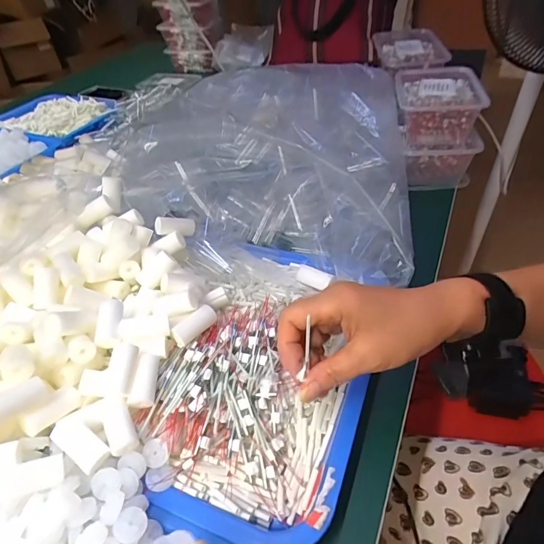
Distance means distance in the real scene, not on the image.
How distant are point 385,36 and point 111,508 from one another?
77.8 cm

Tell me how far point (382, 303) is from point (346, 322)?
30 millimetres

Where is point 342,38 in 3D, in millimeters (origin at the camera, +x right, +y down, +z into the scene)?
(150, -494, 829)

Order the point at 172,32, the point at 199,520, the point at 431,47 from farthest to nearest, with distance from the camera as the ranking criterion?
the point at 172,32 → the point at 431,47 → the point at 199,520

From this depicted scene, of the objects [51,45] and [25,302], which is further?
[51,45]

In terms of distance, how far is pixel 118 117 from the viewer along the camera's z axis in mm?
852

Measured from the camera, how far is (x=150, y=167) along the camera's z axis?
558 mm

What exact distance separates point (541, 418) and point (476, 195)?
685mm

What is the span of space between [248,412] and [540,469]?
35.6 centimetres

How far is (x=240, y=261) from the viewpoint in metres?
0.480

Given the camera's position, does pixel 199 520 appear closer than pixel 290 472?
Yes

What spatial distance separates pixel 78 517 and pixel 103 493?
0.021 meters

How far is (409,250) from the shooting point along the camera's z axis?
452 mm

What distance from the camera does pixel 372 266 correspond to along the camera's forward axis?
43.9cm

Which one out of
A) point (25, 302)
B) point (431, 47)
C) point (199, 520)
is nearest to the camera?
point (199, 520)

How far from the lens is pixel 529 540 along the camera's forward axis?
0.370m

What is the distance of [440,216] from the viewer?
2.214 ft

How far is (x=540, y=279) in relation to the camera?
31.9 cm

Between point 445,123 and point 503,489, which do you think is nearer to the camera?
point 503,489

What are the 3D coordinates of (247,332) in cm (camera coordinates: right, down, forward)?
(-2.4, 5.9, 38.2)

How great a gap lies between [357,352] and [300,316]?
0.048 metres

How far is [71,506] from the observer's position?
256mm

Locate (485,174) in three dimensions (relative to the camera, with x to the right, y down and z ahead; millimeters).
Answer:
(554, -254, 1014)
